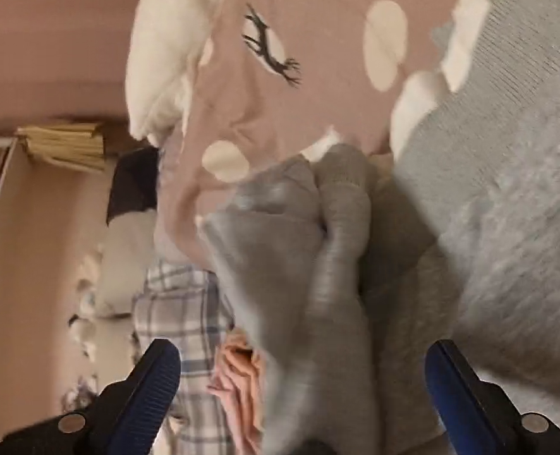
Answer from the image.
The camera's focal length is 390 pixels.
What's the range from the camera to point (472, 45)?
12.5 cm
Distance between point (450, 367) and the plaid cloth at pixel (186, 314) please
88.9 cm
Point (368, 44) is it farther from camera than point (47, 53)?
nope
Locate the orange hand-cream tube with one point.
no orange hand-cream tube in view
